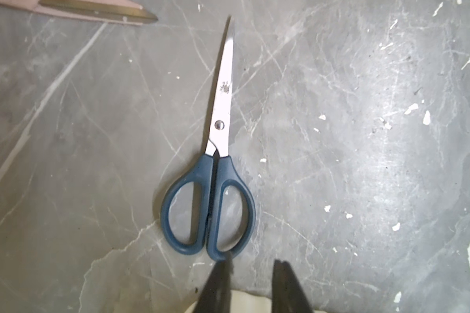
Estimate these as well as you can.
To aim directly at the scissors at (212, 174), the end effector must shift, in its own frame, down.
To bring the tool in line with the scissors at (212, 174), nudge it left.
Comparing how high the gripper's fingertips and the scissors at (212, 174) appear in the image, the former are lower.
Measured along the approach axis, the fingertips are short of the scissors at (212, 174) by 9.6 cm.
